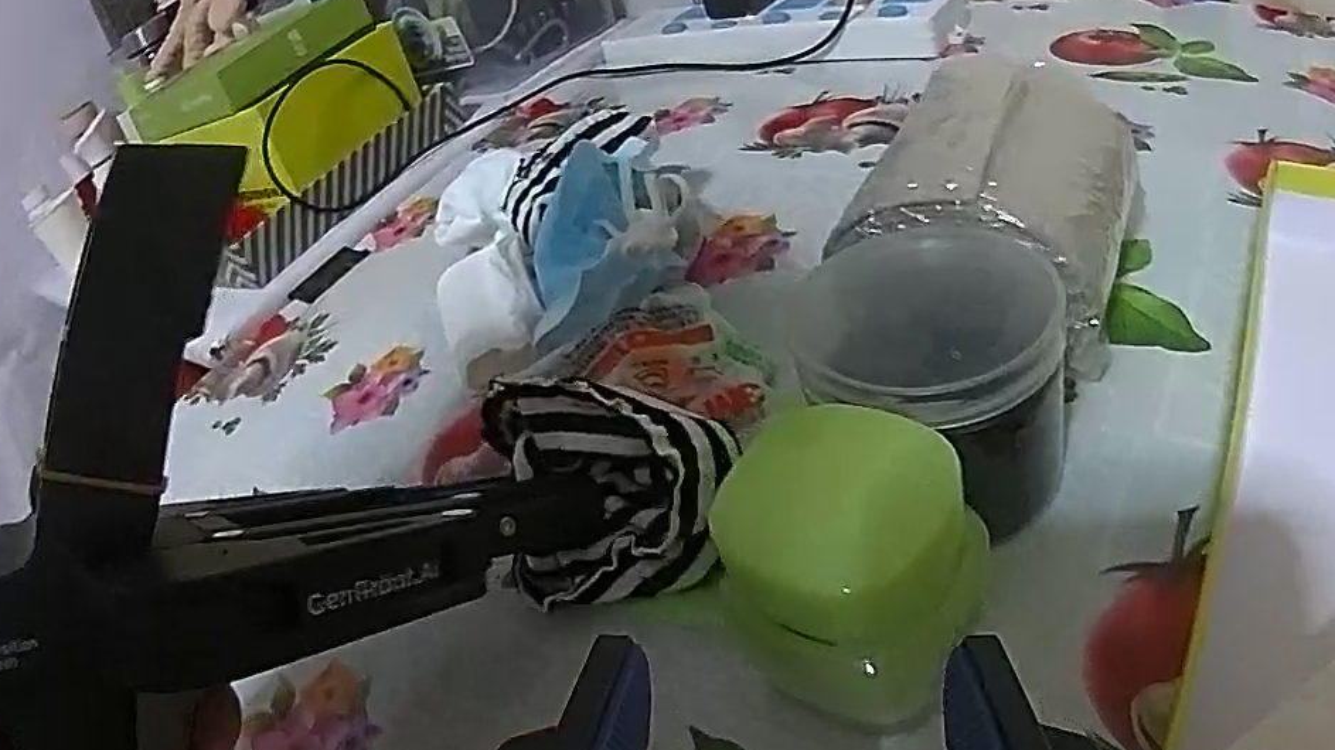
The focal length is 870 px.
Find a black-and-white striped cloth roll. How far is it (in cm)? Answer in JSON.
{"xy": [656, 459], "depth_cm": 22.4}
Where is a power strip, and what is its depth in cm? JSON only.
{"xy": [908, 24], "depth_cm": 47.9}
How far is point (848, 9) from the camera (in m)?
0.488
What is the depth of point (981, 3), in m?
0.554
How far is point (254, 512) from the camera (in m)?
0.186
